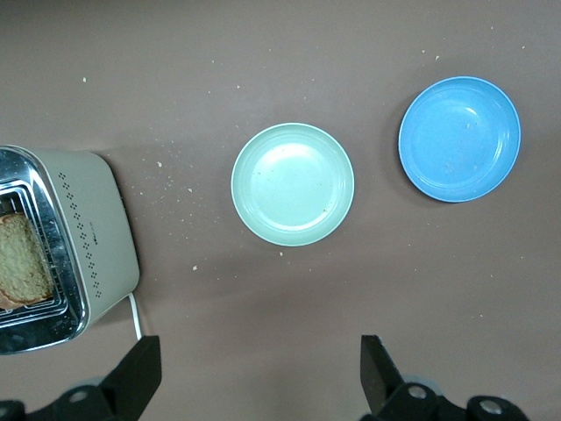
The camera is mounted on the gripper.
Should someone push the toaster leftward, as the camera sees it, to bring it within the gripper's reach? no
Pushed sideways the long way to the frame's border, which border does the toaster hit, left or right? right
